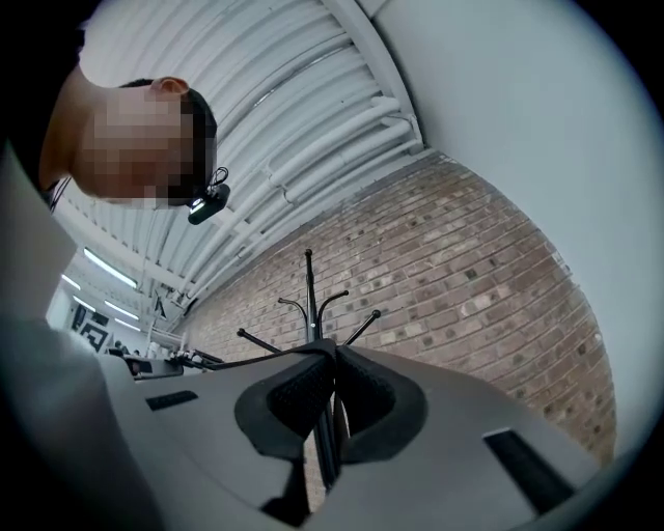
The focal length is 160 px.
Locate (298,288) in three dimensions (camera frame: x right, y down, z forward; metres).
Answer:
(-0.234, 0.143, 0.967)

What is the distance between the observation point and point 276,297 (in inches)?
41.37

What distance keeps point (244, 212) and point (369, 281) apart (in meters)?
1.100

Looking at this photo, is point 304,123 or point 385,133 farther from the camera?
point 304,123

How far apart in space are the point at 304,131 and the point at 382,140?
65.2 cm

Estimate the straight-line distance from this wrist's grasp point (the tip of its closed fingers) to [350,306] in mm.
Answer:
630

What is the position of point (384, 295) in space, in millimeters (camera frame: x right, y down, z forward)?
(212, 124, 653)

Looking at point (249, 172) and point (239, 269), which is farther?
point (239, 269)

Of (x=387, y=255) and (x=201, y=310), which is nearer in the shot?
(x=387, y=255)

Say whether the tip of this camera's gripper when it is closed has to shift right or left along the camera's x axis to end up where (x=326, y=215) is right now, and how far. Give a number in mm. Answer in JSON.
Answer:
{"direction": "left", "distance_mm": 65}

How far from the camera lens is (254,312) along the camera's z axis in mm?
1113

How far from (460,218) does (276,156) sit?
1.420 m

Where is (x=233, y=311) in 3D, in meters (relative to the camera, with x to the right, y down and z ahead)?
(-0.972, 0.436, 1.319)

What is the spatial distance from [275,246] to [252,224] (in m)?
0.299

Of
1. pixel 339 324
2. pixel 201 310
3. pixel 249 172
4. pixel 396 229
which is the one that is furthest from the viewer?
pixel 201 310

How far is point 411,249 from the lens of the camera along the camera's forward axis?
0.684 m

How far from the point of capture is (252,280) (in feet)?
4.500

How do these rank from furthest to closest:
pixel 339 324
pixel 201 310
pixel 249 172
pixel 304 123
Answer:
1. pixel 201 310
2. pixel 249 172
3. pixel 304 123
4. pixel 339 324

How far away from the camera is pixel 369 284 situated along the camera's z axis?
71.6 centimetres

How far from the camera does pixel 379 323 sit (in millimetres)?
608

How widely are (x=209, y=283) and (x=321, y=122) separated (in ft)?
7.164

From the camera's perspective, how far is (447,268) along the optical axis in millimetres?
553

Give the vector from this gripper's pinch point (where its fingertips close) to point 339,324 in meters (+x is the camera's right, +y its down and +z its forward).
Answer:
(0.028, 0.215, 0.594)

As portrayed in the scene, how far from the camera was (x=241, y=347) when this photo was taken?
1.012 m

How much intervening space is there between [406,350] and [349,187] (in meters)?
1.160

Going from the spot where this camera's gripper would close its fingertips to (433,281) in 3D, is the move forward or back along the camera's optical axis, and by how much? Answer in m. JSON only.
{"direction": "forward", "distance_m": 0.458}

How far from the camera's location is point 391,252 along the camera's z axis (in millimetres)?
734
